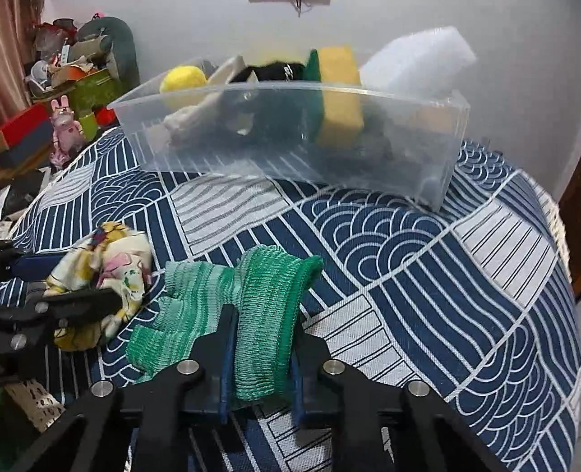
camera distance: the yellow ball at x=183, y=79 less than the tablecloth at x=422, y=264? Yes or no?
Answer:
no
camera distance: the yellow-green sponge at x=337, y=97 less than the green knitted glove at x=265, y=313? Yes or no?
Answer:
no
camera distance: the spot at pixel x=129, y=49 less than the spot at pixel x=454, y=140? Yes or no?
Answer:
no
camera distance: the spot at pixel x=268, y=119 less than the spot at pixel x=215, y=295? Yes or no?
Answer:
no
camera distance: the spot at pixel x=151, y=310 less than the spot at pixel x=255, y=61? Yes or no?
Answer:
yes
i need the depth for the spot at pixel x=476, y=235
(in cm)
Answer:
15.2
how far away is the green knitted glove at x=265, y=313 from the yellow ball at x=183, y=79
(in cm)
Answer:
22.3
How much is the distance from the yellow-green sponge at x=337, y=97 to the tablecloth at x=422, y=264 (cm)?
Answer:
10.4
